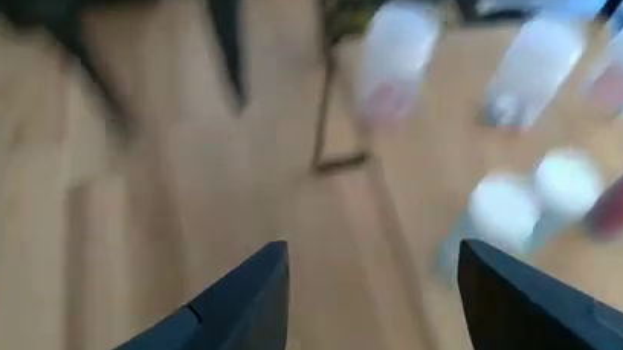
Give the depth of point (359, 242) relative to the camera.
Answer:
Somewhere near 39.7 centimeters.
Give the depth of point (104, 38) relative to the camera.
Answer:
Somewhere near 48.7 centimeters.
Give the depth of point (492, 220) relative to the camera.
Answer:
Somewhere near 18.4 centimeters.
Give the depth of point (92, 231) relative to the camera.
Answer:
Somewhere near 38.6 centimeters.
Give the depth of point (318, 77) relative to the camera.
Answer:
Somewhere near 48.3 centimeters.
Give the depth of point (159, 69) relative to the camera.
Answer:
Somewhere near 47.2 centimeters.
